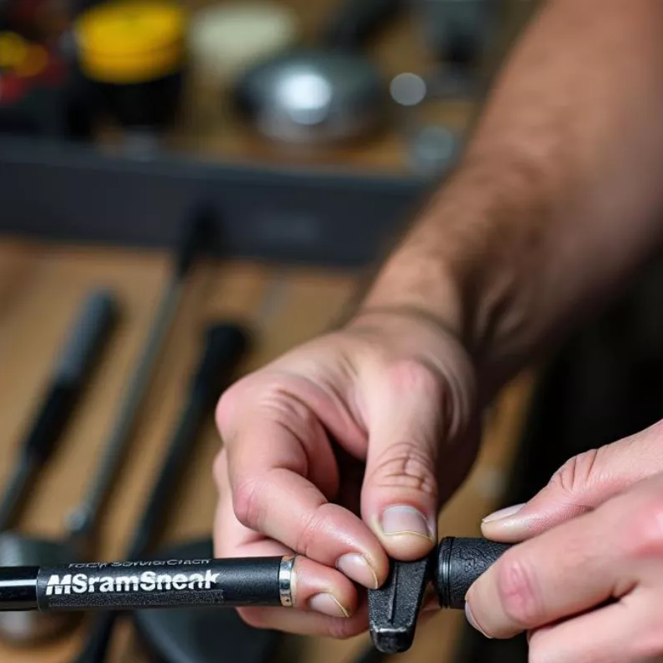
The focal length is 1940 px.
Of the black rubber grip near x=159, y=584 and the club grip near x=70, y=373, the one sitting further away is the club grip.
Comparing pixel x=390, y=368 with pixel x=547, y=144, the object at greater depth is pixel x=547, y=144.
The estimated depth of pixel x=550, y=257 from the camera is 1.171 m.
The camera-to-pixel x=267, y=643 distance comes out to 1.129 m.
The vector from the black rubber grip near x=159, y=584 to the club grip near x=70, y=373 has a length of 0.458 m.
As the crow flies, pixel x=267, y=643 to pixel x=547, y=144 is 0.354 m.
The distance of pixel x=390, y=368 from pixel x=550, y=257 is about 0.180 m.
